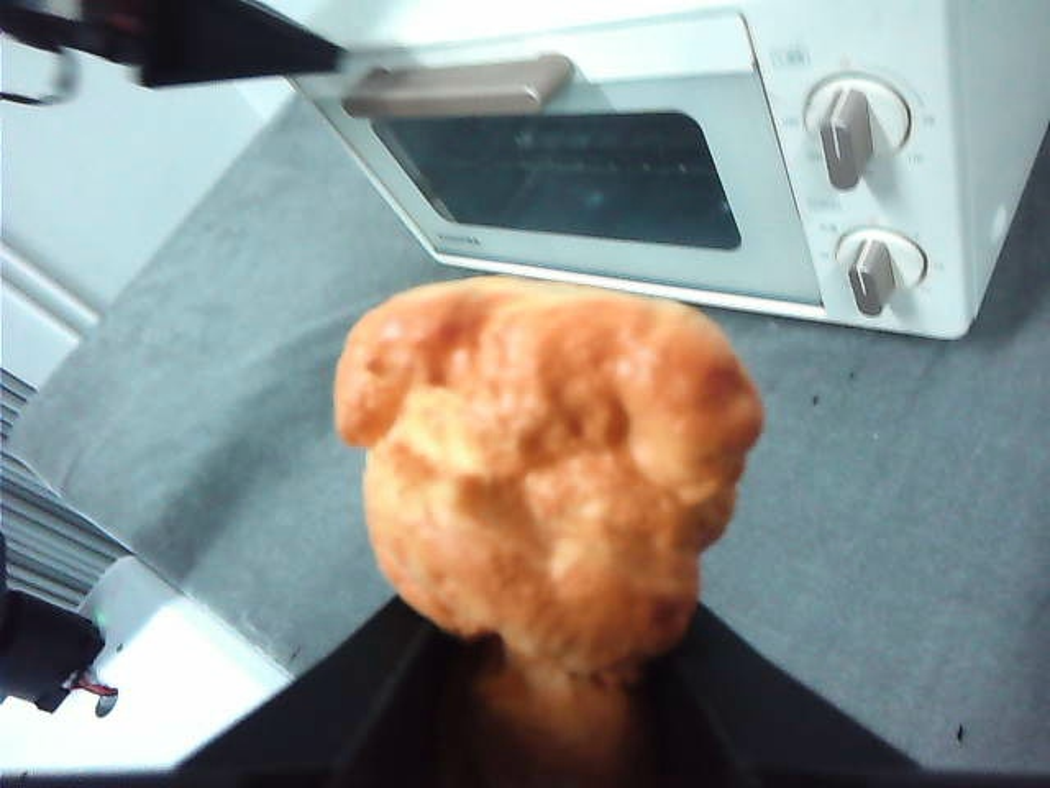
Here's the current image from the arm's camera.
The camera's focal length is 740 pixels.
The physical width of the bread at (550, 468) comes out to 0.047 m.
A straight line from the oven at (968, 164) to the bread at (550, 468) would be 0.256 m long.
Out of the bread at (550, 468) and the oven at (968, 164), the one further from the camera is the oven.
